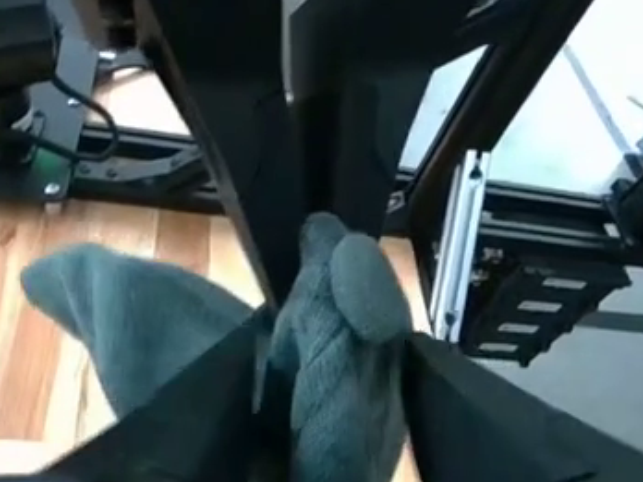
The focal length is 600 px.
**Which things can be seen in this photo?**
A bunched grey-green cloth, a wooden surface, black frame bars, a silver metal strip, a black cable and dark gripper parts are in view.

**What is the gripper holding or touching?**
It is touching a piece of soft grey-green fabric.

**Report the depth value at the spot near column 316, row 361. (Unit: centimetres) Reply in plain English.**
The camera is 9.0 centimeters from the spot near column 316, row 361.

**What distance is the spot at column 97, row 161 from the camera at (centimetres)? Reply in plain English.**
Estimated at 48.6 centimeters.

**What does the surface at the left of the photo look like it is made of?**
It looks like light brown wood with a visible grain.

